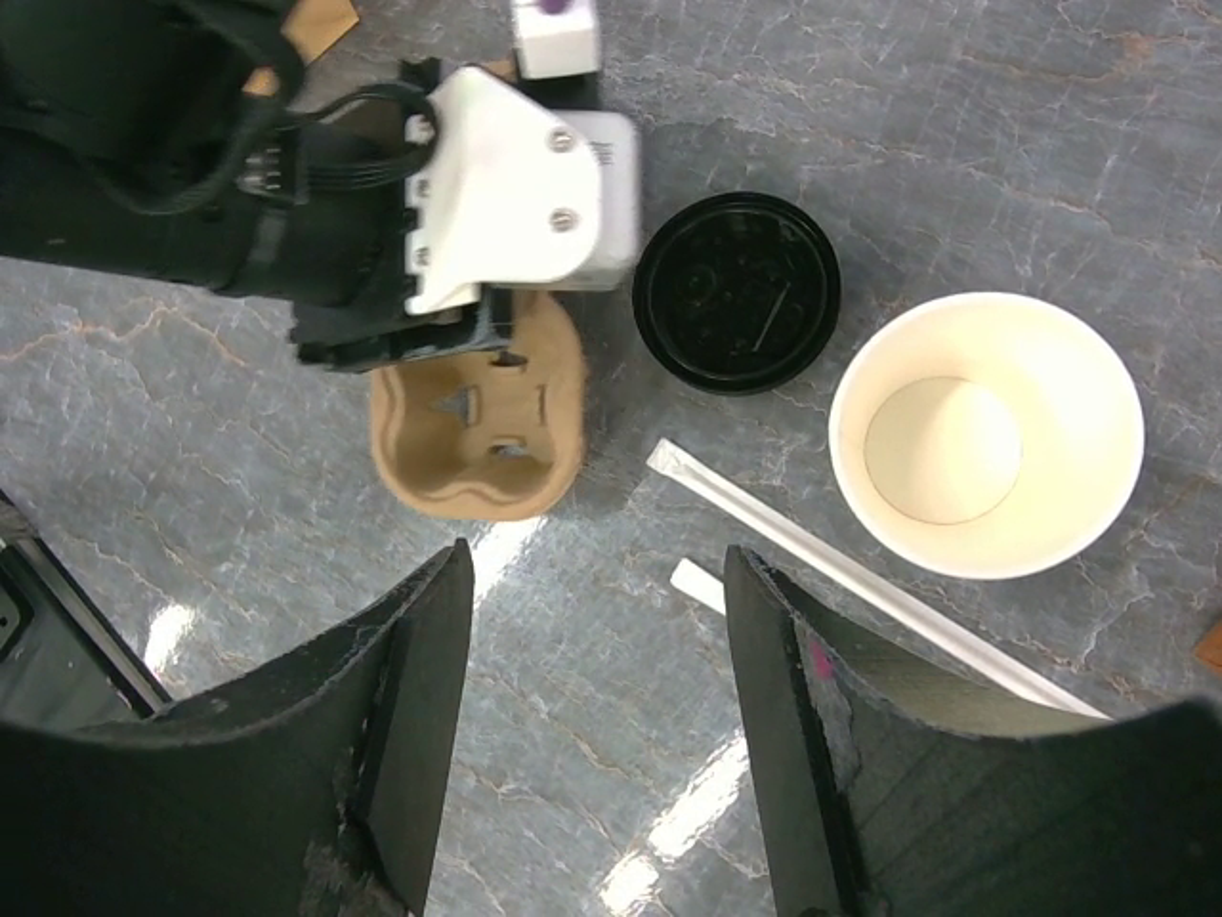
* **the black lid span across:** 9.0 centimetres
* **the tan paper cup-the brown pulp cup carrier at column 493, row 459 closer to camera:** The tan paper cup
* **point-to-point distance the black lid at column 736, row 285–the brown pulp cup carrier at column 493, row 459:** 14.3 centimetres
